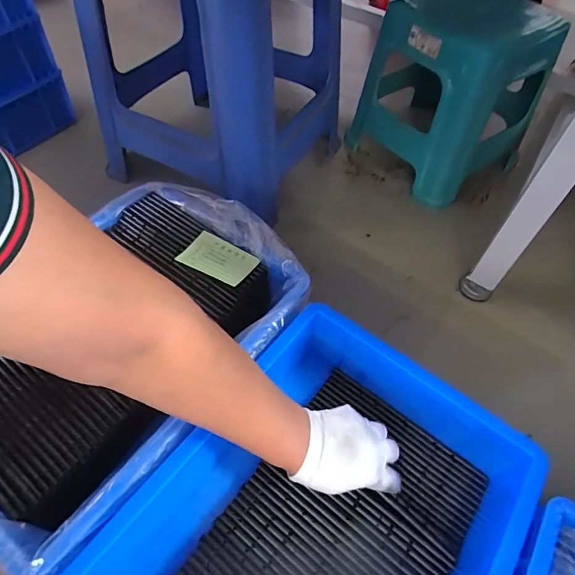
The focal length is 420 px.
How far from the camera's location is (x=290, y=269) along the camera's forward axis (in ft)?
1.789

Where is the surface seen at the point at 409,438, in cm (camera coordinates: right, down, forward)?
(15.1, 18.6, 51.9)

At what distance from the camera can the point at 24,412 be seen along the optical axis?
0.458 meters

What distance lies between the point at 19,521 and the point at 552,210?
2.141ft

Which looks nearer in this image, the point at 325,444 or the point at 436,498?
the point at 325,444

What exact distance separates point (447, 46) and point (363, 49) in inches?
17.05

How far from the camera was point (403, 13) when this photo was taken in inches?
26.16

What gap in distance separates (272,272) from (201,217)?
0.140 m

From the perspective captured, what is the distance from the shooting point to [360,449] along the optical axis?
1.381ft

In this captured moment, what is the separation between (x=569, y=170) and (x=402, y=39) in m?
0.352

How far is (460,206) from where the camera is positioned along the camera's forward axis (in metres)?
0.751

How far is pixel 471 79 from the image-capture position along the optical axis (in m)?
0.622

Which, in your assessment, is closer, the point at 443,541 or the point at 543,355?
the point at 443,541

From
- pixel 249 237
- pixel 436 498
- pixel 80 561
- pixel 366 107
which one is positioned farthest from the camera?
pixel 366 107

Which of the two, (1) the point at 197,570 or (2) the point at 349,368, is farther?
(2) the point at 349,368

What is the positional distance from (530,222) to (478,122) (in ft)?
0.810

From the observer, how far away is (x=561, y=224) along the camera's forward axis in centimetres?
80.5

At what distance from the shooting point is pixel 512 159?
836 millimetres

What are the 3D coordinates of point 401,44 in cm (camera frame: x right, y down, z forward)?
(18.0, -38.4, 64.2)

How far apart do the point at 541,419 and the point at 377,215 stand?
0.416m

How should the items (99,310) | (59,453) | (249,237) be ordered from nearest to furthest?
(99,310)
(59,453)
(249,237)

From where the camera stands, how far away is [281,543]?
453mm

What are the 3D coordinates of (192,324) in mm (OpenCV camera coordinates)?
(-66, 25, 290)
